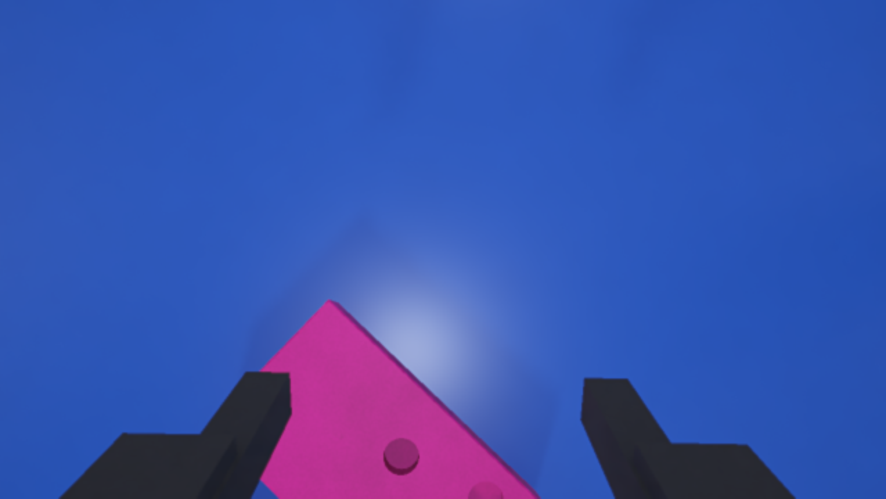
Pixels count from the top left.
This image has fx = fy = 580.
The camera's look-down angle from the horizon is 82°.
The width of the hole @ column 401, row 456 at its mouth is 1.2 centimeters.
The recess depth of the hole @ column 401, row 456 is 0.9 centimeters.
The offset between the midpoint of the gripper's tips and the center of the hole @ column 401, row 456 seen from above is 2.7 centimeters.
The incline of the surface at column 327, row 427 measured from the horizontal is 0°.
